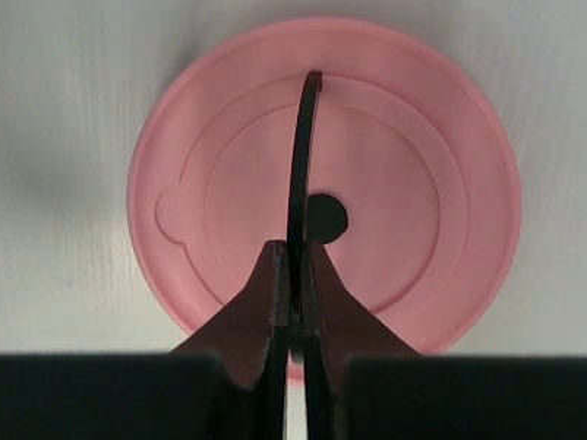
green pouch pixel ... not found
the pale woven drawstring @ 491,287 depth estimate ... pale woven drawstring not found
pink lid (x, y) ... 414,190
